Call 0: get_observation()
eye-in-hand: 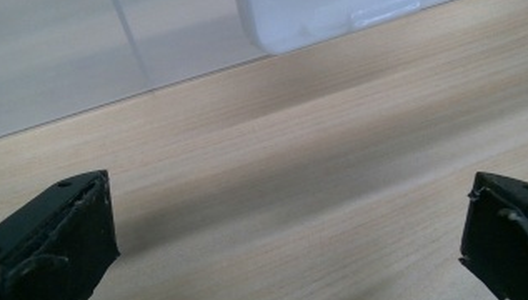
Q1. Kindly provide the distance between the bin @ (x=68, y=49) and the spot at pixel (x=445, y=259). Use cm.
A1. approximately 16.9 centimetres

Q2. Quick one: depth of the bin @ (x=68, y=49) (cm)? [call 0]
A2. approximately 15.4 centimetres

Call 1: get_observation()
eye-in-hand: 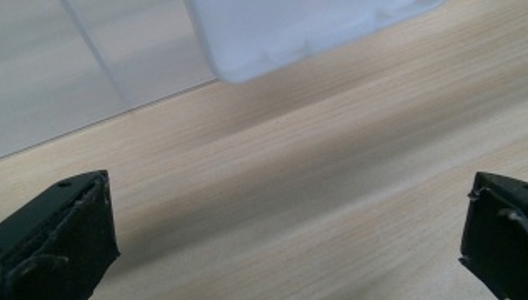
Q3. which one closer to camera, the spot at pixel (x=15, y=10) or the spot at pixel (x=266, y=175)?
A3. the spot at pixel (x=266, y=175)

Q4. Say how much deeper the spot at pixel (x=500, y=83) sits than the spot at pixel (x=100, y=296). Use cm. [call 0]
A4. approximately 4.1 centimetres

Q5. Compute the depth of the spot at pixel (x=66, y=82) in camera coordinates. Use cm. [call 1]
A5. approximately 15.4 centimetres

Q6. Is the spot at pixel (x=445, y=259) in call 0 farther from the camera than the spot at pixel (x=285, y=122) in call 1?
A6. nope

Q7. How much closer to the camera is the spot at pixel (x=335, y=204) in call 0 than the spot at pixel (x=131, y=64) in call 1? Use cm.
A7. 2.8 centimetres

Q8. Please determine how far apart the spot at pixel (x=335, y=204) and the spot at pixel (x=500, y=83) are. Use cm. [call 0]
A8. approximately 9.1 centimetres

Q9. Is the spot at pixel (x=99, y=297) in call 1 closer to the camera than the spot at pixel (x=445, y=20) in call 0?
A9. yep

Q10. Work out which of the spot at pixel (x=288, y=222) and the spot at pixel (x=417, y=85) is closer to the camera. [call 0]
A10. the spot at pixel (x=288, y=222)

